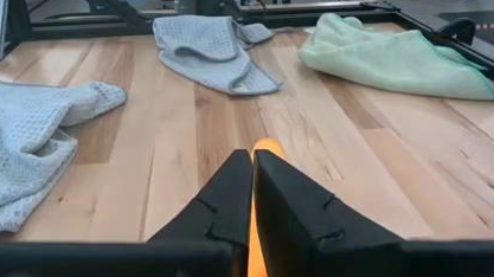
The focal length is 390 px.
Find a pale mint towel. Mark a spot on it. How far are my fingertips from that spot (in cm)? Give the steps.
Where the fingertips would meet: at (251, 163), depth ~ 10.9 cm
Pale mint towel: at (392, 60), depth ~ 52.4 cm
Forward = object depth - fingertip depth = 52.4 - 10.9 = 41.5 cm
Right of the fingertips ~ 23.4 cm
Down from the fingertips ~ -6.9 cm
Distance = sqrt(forward**2 + right**2 + down**2) = sqrt(41.5**2 + 23.4**2 + (-6.9)**2) = 48.1 cm
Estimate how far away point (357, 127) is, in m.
0.42
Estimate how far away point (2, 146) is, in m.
0.40
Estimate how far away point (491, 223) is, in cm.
29.4
